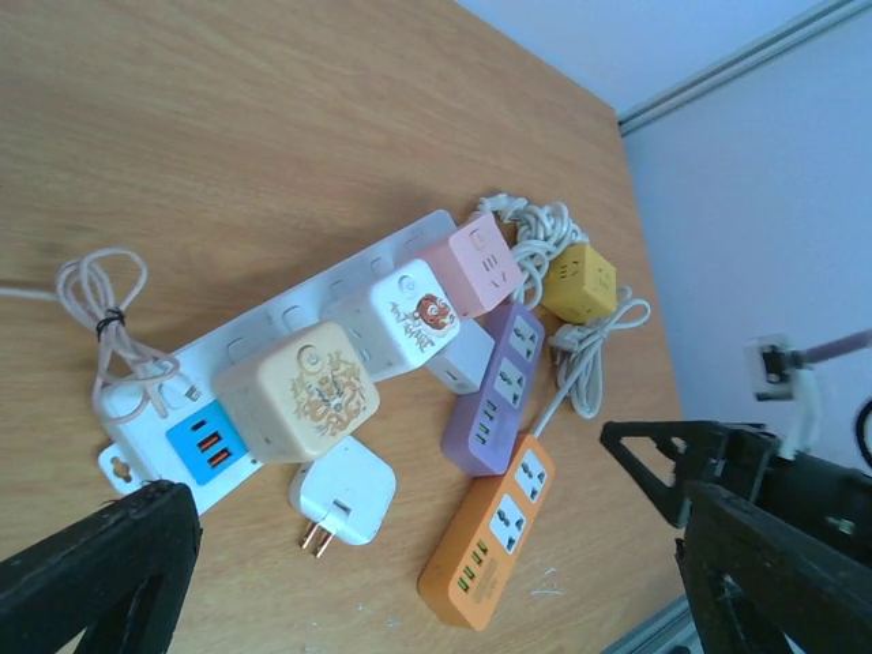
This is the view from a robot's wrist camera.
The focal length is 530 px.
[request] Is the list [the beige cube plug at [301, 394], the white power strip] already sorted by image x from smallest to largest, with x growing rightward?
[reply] no
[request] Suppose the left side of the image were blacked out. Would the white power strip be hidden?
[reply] yes
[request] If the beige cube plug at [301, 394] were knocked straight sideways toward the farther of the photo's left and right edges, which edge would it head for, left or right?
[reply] right
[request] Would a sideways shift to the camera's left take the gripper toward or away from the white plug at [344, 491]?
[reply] toward
